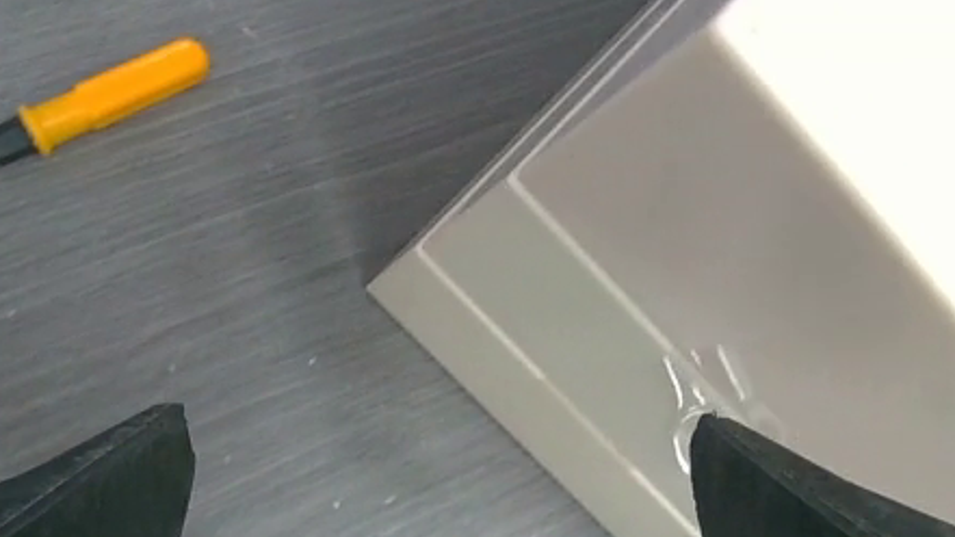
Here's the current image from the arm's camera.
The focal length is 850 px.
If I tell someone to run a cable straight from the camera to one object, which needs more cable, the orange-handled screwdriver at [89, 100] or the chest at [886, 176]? The orange-handled screwdriver
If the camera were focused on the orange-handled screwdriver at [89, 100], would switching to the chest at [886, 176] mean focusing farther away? No
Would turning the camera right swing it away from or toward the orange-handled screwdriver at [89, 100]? Away from
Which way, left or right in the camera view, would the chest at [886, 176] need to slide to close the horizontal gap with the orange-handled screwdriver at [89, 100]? Left
